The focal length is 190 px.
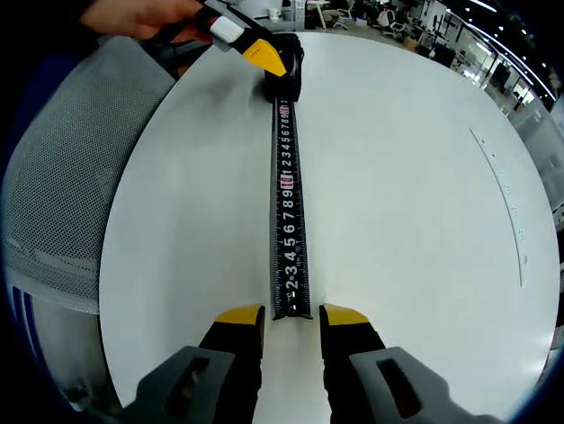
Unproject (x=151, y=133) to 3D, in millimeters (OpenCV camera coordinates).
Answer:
(-193, -117, 218)

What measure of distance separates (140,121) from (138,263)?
25.9cm

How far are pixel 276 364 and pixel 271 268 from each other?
76mm

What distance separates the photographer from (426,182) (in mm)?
158

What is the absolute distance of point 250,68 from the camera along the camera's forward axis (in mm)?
267

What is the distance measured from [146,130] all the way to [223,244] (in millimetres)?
237

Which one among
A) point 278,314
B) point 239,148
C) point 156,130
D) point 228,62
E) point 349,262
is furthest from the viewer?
point 228,62

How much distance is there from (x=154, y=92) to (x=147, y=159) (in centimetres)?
19.6

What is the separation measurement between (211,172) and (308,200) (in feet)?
0.320

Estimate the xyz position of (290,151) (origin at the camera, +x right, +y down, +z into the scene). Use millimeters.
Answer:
(7, -53, 164)

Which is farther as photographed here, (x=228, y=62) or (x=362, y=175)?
(x=228, y=62)

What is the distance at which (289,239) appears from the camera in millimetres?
130

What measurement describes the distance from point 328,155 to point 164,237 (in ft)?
0.571

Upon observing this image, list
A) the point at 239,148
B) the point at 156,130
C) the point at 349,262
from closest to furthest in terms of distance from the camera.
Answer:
the point at 349,262 < the point at 239,148 < the point at 156,130

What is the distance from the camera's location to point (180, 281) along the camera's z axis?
0.449 feet

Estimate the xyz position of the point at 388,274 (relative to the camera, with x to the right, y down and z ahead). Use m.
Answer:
(0.083, 0.049, 0.129)

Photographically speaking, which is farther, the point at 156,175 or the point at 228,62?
the point at 228,62

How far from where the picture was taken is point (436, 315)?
10.8cm

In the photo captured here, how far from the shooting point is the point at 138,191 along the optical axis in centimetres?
17.7

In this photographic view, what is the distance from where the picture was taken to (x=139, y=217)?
163 millimetres

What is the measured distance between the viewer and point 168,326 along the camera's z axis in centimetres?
12.1

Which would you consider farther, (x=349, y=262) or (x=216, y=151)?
(x=216, y=151)

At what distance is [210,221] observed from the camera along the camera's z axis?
0.155 m
